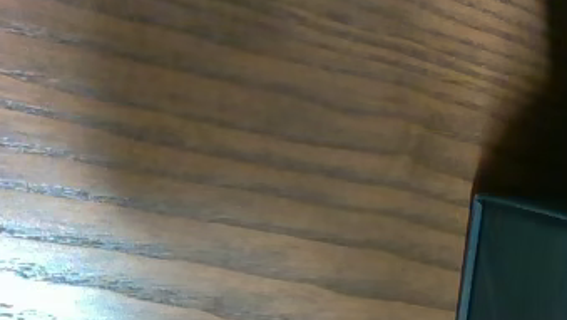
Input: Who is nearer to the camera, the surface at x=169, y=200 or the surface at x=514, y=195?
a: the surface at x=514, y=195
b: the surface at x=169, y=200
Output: b
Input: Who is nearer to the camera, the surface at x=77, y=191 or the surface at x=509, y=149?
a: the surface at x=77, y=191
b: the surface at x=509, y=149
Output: a
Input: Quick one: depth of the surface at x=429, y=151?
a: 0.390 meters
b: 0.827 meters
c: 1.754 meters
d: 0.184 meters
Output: d
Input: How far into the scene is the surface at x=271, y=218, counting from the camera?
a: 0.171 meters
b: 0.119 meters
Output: a
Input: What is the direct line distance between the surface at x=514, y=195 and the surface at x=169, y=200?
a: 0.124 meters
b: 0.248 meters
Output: a
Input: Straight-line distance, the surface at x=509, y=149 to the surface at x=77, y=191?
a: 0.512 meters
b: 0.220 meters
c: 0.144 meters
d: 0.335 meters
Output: c
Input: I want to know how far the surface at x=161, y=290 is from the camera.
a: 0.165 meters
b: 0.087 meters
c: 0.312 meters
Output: a
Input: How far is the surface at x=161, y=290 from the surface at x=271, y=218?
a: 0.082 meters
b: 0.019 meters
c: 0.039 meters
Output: c
